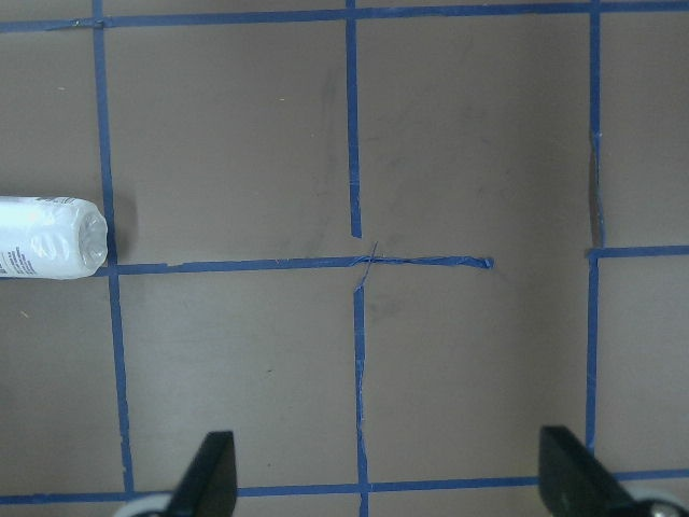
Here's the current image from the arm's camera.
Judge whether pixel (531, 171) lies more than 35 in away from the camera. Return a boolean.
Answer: False
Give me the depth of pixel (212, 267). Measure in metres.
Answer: ~0.50 m.
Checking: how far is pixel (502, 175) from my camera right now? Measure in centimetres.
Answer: ~50 cm.
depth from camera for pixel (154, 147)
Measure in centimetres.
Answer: ~49 cm.
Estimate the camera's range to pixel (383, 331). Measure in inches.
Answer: ~20 in.
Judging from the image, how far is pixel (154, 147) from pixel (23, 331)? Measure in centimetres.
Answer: ~23 cm.
